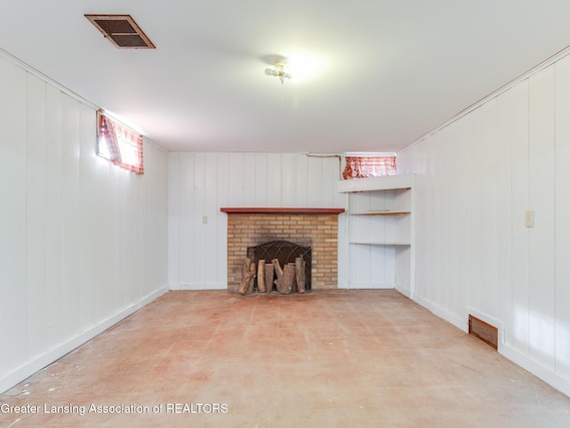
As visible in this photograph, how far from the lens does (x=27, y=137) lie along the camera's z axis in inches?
92.5

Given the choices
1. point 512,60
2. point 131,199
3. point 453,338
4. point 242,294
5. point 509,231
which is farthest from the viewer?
point 242,294

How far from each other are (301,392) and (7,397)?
1.98 meters

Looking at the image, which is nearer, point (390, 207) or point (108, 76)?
point (108, 76)

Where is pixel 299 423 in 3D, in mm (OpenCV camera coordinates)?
(85, 1240, 1794)

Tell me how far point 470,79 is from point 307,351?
8.98 ft

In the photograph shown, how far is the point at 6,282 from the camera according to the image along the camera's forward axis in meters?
2.15

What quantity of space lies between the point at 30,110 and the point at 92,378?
2.11 meters

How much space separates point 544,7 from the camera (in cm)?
161

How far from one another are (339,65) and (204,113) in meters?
1.66

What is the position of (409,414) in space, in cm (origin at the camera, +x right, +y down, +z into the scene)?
(77, 124, 187)

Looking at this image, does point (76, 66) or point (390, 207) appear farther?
point (390, 207)

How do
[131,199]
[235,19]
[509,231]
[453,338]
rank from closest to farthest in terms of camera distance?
[235,19], [509,231], [453,338], [131,199]

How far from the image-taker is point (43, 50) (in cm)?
210

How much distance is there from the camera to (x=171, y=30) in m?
1.85

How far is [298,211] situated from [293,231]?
14.3 inches

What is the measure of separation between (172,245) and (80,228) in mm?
2341

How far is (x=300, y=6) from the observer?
163cm

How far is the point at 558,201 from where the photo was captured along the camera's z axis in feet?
6.94

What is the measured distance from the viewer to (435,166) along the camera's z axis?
3903 mm

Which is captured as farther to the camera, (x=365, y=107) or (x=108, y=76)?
(x=365, y=107)

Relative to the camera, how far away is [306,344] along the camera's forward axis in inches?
115

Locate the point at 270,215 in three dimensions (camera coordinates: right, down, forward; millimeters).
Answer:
(-236, 19, 5239)
